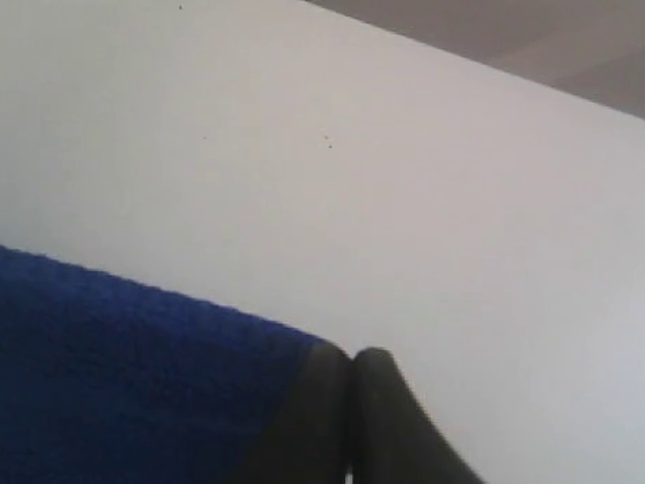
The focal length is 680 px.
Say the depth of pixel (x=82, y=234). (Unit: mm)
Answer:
303
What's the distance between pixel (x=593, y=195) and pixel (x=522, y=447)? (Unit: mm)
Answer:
141
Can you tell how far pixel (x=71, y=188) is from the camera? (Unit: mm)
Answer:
314
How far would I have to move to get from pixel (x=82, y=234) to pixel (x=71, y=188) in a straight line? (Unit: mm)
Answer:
25
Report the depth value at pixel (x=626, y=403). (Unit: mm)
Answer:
296
